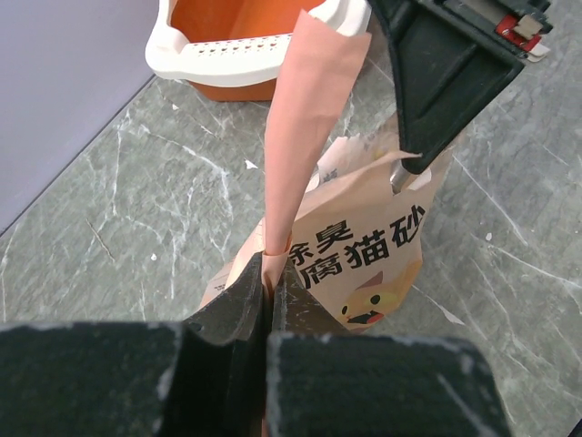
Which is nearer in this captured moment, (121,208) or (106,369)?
(106,369)

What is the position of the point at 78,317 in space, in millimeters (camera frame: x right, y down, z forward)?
(-285, 130, 476)

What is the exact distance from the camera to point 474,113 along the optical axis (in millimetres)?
185

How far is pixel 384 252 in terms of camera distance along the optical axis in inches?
9.20

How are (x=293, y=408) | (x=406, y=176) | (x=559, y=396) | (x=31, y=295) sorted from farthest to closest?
(x=31, y=295)
(x=559, y=396)
(x=406, y=176)
(x=293, y=408)

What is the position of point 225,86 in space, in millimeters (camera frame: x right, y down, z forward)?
(-74, -157, 414)

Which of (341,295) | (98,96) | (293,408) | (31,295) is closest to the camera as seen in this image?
(293,408)

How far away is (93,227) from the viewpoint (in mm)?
531

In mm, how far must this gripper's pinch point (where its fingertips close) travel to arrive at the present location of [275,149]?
58

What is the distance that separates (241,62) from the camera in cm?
39.5

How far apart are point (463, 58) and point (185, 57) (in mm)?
351

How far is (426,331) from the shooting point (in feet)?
1.096

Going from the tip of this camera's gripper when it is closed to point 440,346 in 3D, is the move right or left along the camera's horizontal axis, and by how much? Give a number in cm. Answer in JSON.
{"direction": "right", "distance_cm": 2.0}

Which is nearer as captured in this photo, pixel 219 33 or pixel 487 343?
pixel 487 343

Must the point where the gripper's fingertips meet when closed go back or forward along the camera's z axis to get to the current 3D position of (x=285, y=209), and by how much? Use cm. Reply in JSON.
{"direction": "back", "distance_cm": 3.5}

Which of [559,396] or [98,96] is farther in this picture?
[98,96]

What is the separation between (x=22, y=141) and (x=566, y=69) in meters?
0.753

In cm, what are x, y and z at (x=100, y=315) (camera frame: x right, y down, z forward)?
(-24.9, 12.4, 46.5)

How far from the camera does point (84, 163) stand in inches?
23.47

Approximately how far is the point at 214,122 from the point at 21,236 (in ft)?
1.228

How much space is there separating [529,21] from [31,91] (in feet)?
2.083

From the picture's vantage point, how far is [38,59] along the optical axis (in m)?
0.517

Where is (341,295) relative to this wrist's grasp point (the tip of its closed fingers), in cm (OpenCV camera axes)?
(4.1, 3.3, 9.1)

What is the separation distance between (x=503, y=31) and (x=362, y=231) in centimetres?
12.0

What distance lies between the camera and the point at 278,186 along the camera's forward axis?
0.110 m

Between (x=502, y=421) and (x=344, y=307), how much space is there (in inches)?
8.95

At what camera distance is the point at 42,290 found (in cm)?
51.7
